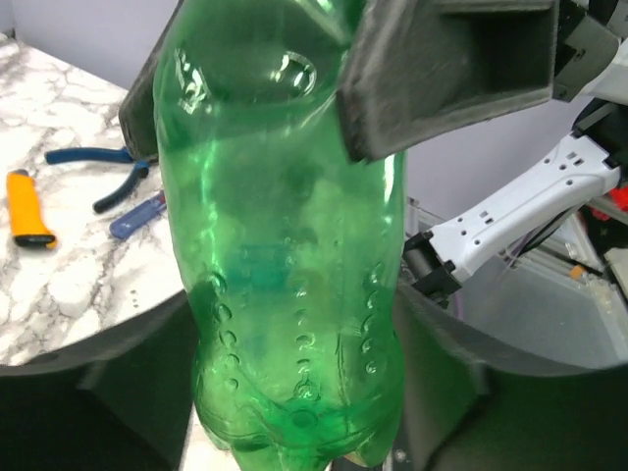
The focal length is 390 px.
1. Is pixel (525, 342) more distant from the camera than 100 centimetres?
No
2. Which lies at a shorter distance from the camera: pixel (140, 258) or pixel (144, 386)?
Pixel (144, 386).
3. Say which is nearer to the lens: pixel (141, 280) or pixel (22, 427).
Pixel (22, 427) is nearer.
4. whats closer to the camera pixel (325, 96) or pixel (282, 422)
Pixel (325, 96) is closer.
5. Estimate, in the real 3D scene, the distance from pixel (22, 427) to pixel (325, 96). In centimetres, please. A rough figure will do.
That's roughly 7 centimetres.
